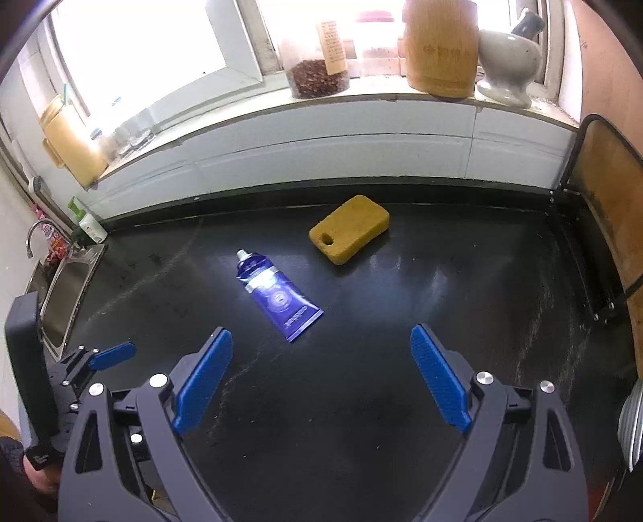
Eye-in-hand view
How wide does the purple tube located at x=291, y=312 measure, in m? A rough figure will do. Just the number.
0.05
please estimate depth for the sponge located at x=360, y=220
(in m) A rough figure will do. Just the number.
0.33
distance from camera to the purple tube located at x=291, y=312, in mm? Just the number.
299
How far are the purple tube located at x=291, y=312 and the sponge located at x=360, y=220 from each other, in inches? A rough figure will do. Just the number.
6
